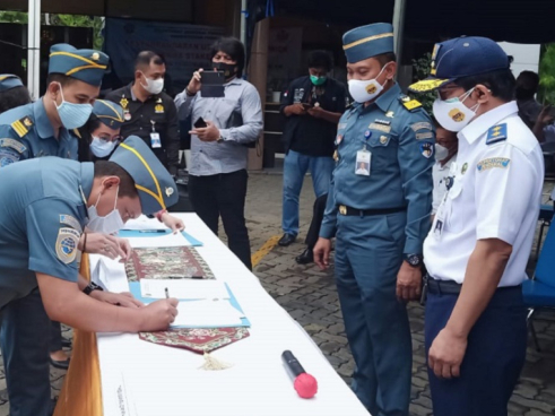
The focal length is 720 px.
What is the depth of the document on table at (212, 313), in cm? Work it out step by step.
Edge pixels: (176, 316), (244, 316)
Physical size ≈ 23.3 cm
Size in pixels = 244 − 176 = 68 px
Distance = focal length × physical size / size in pixels = 720 × 23.3 / 68 = 246.7 cm
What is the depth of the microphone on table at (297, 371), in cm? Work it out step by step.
Edge pixels: (284, 350), (313, 397)
Physical size ≈ 14.5 cm
Size in pixels = √((313 − 284)² + (397 − 350)²) = 55 px
Distance = focal length × physical size / size in pixels = 720 × 14.5 / 55 = 189.8 cm
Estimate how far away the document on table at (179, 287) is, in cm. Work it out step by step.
Edge pixels: (140, 289), (227, 289)
Physical size ≈ 33.0 cm
Size in pixels = 227 − 140 = 87 px
Distance = focal length × physical size / size in pixels = 720 × 33.0 / 87 = 273.1 cm
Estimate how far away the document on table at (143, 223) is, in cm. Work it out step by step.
Edge pixels: (123, 226), (168, 228)
Physical size ≈ 24.8 cm
Size in pixels = √((168 − 123)² + (228 − 226)²) = 45 px
Distance = focal length × physical size / size in pixels = 720 × 24.8 / 45 = 396.8 cm
